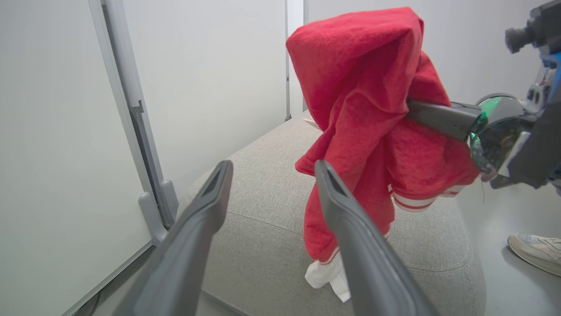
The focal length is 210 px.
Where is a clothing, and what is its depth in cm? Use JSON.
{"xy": [363, 66], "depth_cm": 15.2}
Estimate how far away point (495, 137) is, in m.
0.149
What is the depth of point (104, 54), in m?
0.487
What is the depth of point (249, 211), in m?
0.378
